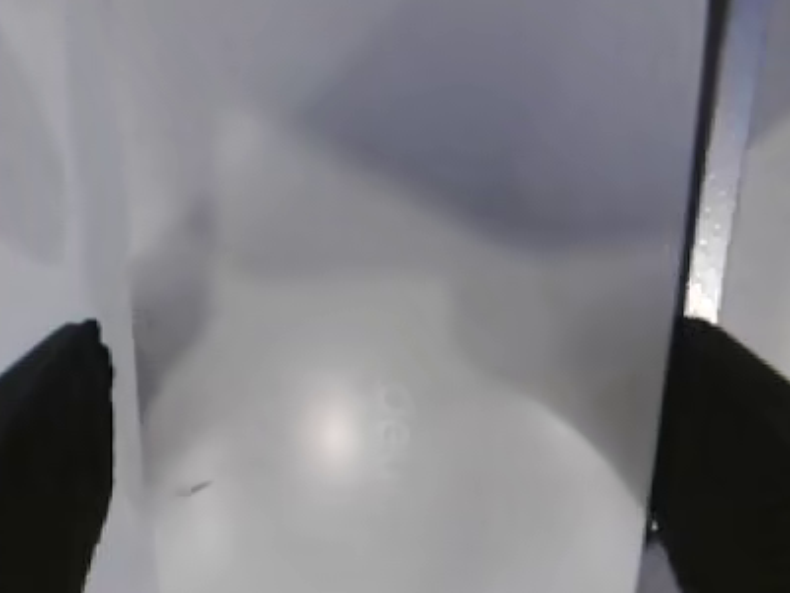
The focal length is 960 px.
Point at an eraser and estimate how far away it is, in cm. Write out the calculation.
Location: (400, 194)
Opposite edges: (132, 269), (678, 269)
Span in pixels = 678 − 132 = 546 px
True span ≈ 6.0 cm
Distance from the camera = focal length × true span / span in pixels = 960 × 6.0 / 546 = 10.5 cm
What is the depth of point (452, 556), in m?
0.121
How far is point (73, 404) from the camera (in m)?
0.105
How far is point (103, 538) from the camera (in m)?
0.168
